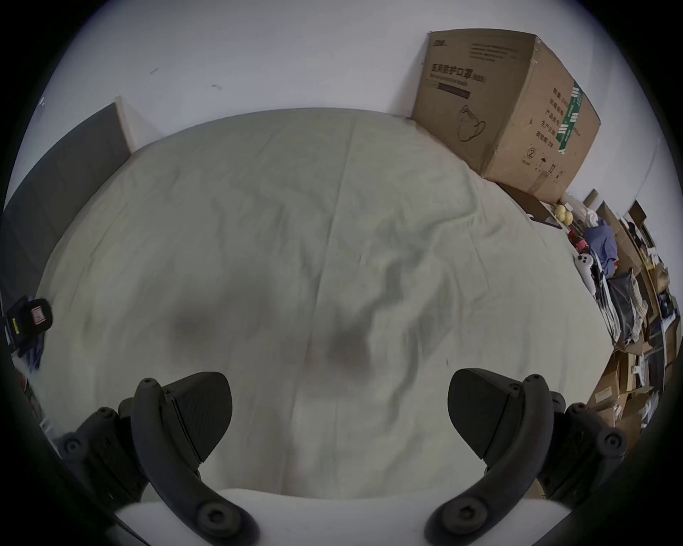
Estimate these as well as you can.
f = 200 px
Let me know the depth of point column 353, row 265. I need it in mm. -> 220 mm, roughly.
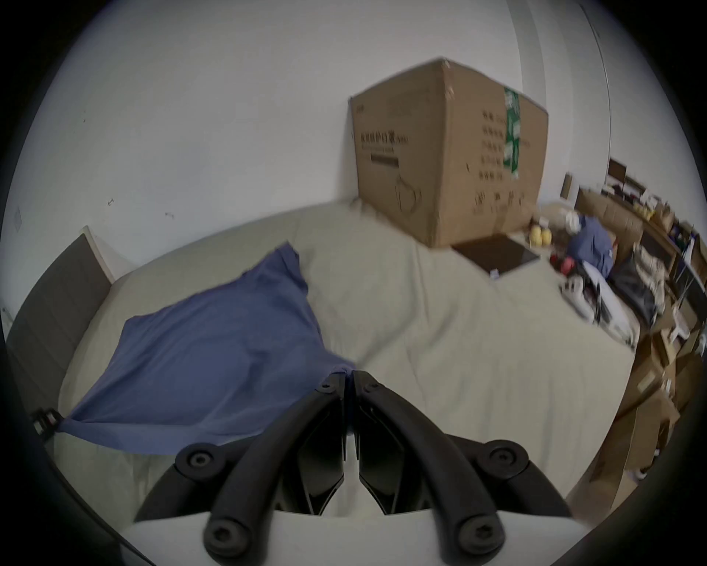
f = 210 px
Let me know the depth of point column 404, row 308. I need it in mm. -> 383 mm, roughly.
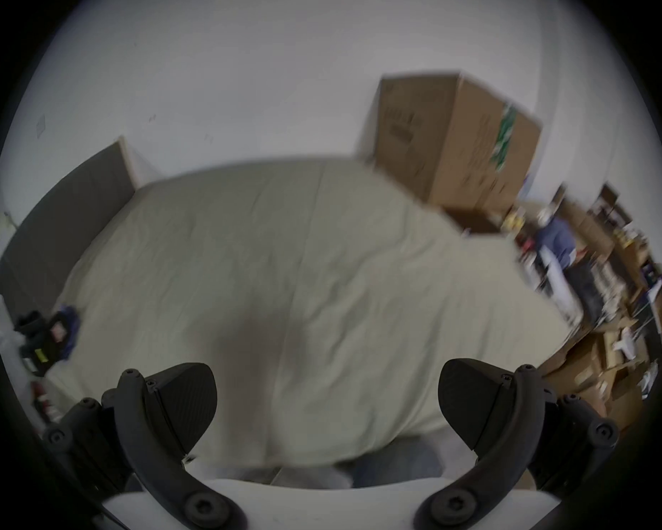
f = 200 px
Let me know the depth of point column 193, row 232. I need it in mm. -> 495 mm, roughly.
